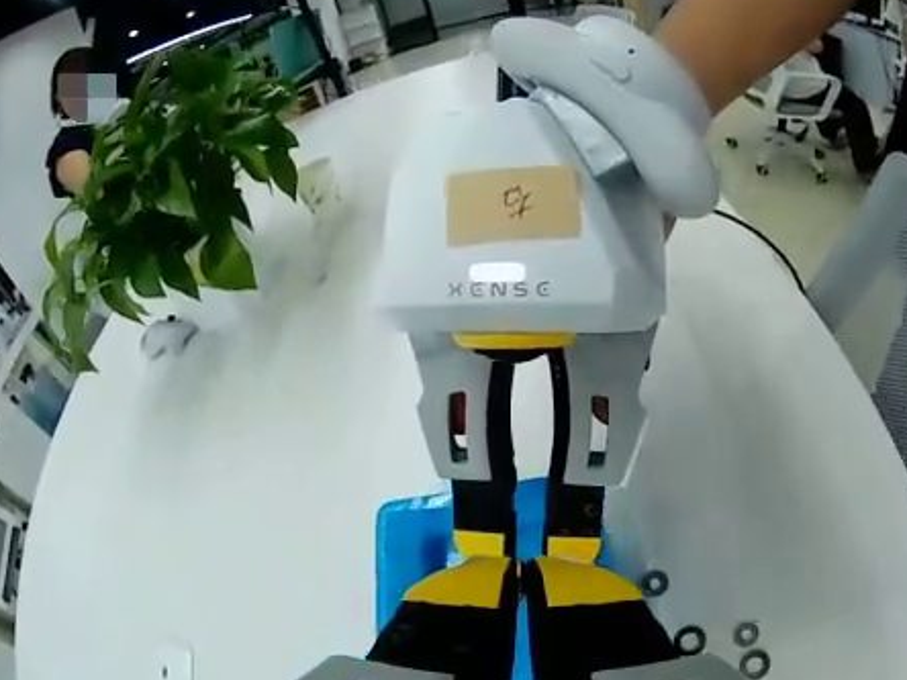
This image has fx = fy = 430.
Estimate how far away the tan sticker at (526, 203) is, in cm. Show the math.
Physical size ≈ 2.5 cm
Edges: (447, 210), (578, 200)
Size in pixels = sqrt((578 - 447)^2 + (210 - 200)^2) = 131 px
Distance from the camera = focal length * physical size / size in pixels = 430 * 2.5 / 131 = 8.2 cm
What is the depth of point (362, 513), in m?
0.282
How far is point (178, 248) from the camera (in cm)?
32.3
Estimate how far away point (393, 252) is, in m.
0.082
